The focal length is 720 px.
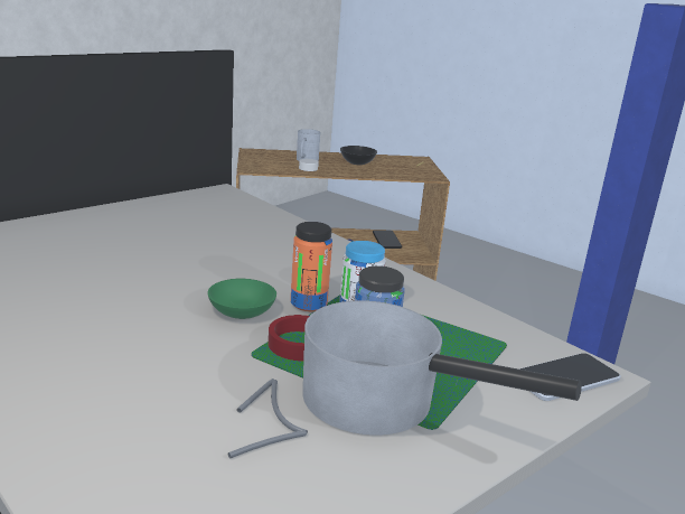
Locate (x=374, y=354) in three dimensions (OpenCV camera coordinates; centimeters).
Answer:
(4.4, 13.5, 99.3)

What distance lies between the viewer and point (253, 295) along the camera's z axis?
45.23 inches

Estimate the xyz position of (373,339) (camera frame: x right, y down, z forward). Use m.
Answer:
(0.042, 0.114, 0.985)

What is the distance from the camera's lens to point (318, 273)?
3.621 feet

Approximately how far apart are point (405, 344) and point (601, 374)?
28.5 cm

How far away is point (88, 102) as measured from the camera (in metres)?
1.427

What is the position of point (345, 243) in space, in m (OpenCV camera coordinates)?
(0.006, -0.026, 1.424)

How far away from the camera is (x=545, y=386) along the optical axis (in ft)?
2.530

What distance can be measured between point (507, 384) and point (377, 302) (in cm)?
23.0

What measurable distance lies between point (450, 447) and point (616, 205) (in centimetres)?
156.3

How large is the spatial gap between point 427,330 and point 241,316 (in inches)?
11.67

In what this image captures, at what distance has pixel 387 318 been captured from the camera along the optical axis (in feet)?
3.182

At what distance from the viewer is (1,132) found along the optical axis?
1332mm

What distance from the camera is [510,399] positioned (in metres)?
0.952

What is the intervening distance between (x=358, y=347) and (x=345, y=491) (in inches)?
10.30

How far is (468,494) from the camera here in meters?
0.772

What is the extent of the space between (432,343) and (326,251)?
256 mm

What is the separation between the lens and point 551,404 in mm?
948
